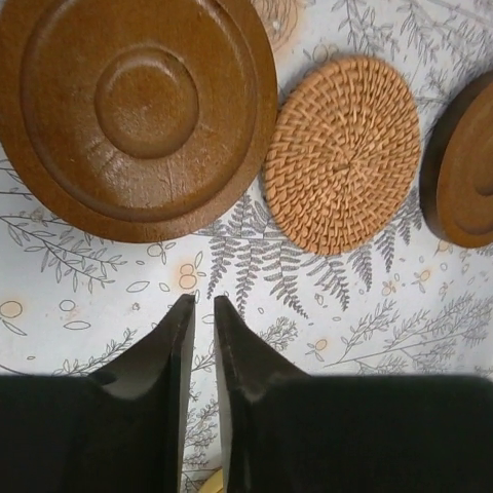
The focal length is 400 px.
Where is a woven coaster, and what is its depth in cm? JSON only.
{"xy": [343, 158], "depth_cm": 19.9}
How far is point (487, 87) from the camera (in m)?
0.213
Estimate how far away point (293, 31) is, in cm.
17.2
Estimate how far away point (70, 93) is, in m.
0.139
